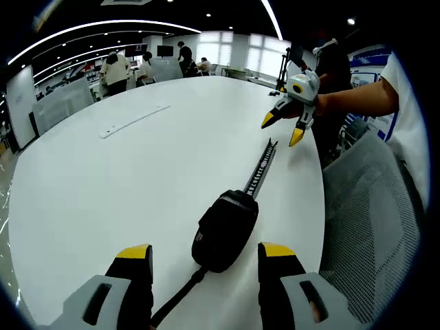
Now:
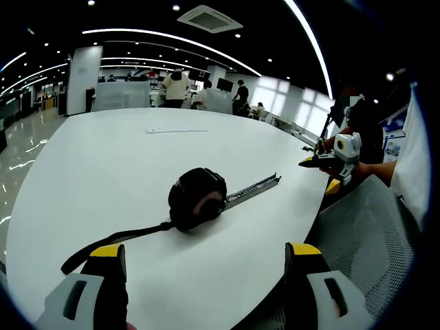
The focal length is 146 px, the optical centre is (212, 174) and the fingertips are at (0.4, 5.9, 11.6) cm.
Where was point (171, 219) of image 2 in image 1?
[200, 265]
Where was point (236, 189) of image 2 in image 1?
[243, 178]
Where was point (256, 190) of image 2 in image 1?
[264, 170]
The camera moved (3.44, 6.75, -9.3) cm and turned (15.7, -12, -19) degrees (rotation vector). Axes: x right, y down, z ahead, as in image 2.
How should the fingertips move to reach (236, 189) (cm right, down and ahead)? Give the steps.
In image 1: (243, 178)
Lens distortion: small
With the camera's turn undone = (243, 178) rotated by (-15.7, 12, 19) degrees = (269, 238)
Parallax in y = 238 − 189 = 49 px
Pixels from centre = 238 − 174 = 64 px
Depth = (focal length × move down − pixels from centre × move ahead) ÷ parallax = (146 × 6.75 − 64 × (-9.3)) ÷ 49 = (985.5 − (-595.2)) ÷ 49 = 1580.7 ÷ 49 = 32.3 cm
Right of the camera ≈ 5.5 cm
Down from the camera ≈ 3.4 cm
Offset = (right, down, depth) − fingertips = (5.5, 3.4, 32.3) − (0.4, 5.9, 11.6) = (5.1, -2.5, 20.7) cm
Would closing now pinch that exact spot? no
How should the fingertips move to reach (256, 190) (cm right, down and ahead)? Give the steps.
In image 1: (264, 170)
Lens distortion: small
With the camera's turn undone = (264, 170) rotated by (-15.7, 12, 19) degrees = (296, 238)
Parallax in y = 238 − 190 = 48 px
Pixels from centre = 238 − 174 = 64 px
Depth = (focal length × move down − pixels from centre × move ahead) ÷ parallax = (146 × 6.75 − 64 × (-9.3)) ÷ 48 = (985.5 − (-595.2)) ÷ 48 = 1580.7 ÷ 48 = 32.9 cm
Right of the camera ≈ 10.5 cm
Down from the camera ≈ 3.9 cm
Offset = (right, down, depth) − fingertips = (10.5, 3.9, 32.9) − (0.4, 5.9, 11.6) = (10.1, -2.0, 21.3) cm
Would closing now pinch that exact spot? no
